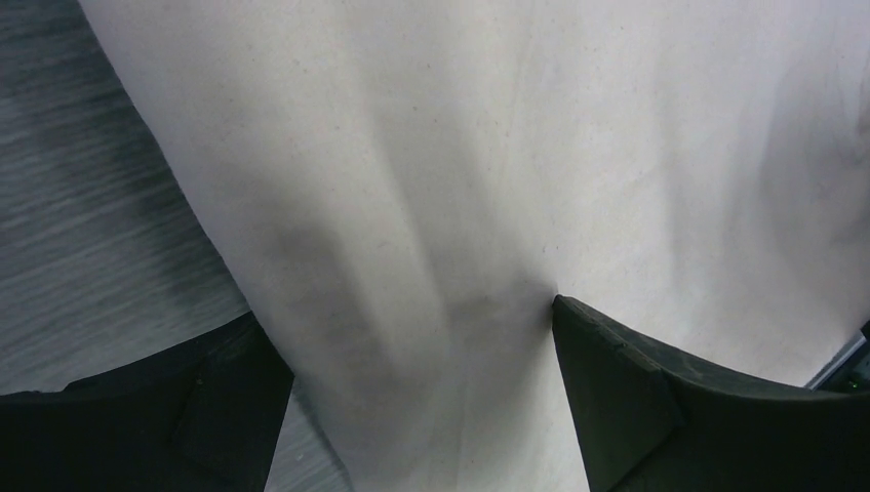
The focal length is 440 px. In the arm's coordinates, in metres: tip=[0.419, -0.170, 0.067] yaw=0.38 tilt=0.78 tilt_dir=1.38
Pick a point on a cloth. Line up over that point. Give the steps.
Cloth: at (493, 153)
Spot straight below the gripper: (427, 301)
Error right in the image: about 0.017 m
Error up in the image: about 0.049 m
Image right, in the arm's axes = (cos(yaw), sin(yaw)) = (cos(0.38), sin(0.38)) = (0.929, 0.371)
Image up, in the arm's axes = (-sin(yaw), cos(yaw)) = (-0.371, 0.929)
Move = error right * image right + error up * image up = 0.017 * (0.929, 0.371) + 0.049 * (-0.371, 0.929) = (-0.002, 0.052) m
Target = tip + move = (0.419, -0.170) + (-0.002, 0.052) = (0.417, -0.118) m
Length of the move = sqrt((-0.002)^2 + 0.052^2) = 0.052 m
Lined up before moving (within 0.02 m)? 0.052 >= 0.02, so no
